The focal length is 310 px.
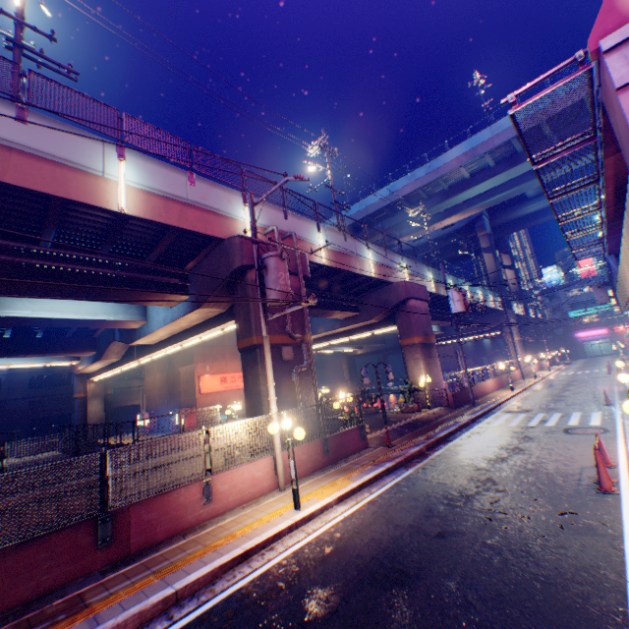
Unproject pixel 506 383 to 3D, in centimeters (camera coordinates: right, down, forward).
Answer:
(1859, 670, 3042)

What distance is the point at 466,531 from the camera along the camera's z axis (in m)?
6.21

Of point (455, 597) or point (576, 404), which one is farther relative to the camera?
point (576, 404)

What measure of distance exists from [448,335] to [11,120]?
53.4 meters

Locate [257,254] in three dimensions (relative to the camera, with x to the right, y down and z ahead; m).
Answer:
(-1.96, -2.06, 10.72)

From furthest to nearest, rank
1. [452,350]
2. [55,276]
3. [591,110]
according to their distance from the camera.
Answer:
[452,350], [55,276], [591,110]

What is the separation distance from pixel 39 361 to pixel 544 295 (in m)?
88.0

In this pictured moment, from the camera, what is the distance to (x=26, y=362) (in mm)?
26703

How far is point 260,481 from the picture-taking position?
30.3 feet

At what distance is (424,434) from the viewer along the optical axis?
14180 millimetres

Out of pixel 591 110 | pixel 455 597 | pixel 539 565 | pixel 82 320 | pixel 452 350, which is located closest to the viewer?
pixel 455 597

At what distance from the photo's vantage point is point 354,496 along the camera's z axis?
872 centimetres

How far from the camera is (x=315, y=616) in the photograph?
14.9ft

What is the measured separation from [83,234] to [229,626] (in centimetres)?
1247

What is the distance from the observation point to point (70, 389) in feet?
134

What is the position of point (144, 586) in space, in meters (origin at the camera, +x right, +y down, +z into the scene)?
(-2.97, 4.76, 5.50)

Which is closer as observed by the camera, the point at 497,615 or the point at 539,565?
the point at 497,615

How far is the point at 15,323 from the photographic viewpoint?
51.1ft

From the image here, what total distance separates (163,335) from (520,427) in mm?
19514

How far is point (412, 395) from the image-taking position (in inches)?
846

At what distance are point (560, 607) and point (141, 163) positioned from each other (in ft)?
49.1

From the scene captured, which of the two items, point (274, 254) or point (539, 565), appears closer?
point (539, 565)

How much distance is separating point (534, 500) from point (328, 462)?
20.6 ft
